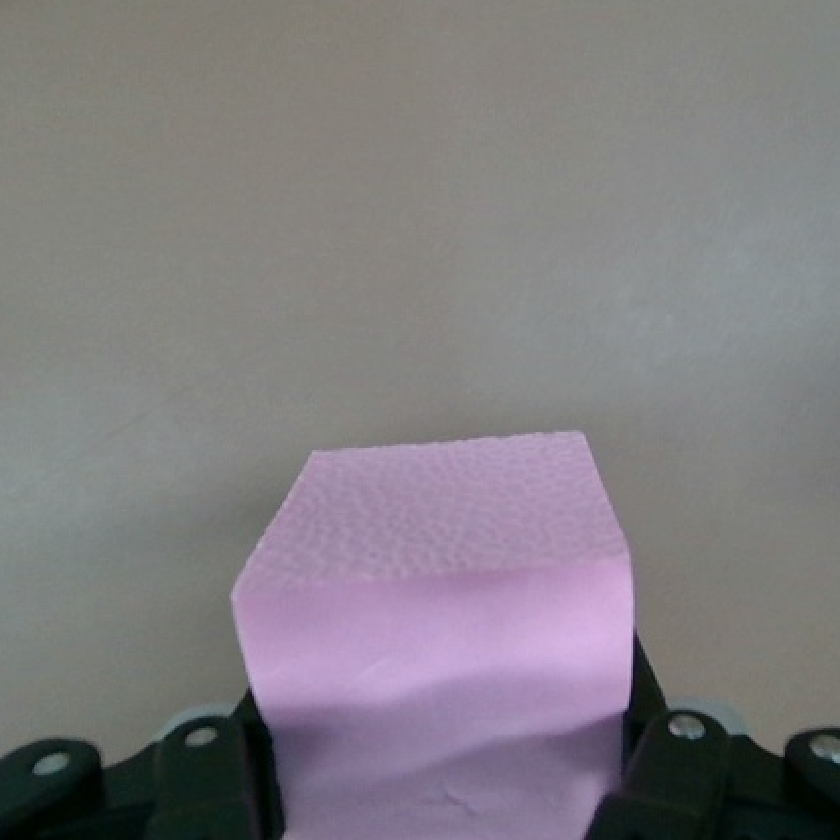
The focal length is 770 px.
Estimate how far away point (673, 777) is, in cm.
10.0
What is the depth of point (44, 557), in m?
0.391
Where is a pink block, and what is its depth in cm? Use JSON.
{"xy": [434, 594], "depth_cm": 10.7}
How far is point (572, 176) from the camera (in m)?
0.367
